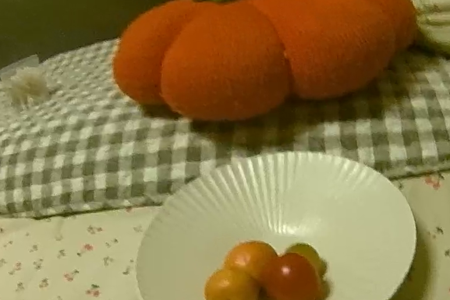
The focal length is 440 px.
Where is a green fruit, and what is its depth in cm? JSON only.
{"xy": [306, 253], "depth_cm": 31.8}
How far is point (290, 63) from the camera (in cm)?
38.5
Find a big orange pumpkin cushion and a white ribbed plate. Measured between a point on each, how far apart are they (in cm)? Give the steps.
Big orange pumpkin cushion: at (259, 49), depth ≈ 37.9 cm
White ribbed plate: at (277, 173), depth ≈ 39.4 cm
Difference in the image plane ≈ 11.4 cm
Depth difference = 39.4 − 37.9 = 1.5 cm
Distance = √(difference in the image plane² + depth difference²) = √(11.4² + 1.5²) = 11.5 cm
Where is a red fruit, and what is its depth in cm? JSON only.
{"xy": [291, 280], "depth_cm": 28.4}
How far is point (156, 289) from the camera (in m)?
0.306
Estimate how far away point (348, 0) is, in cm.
38.8
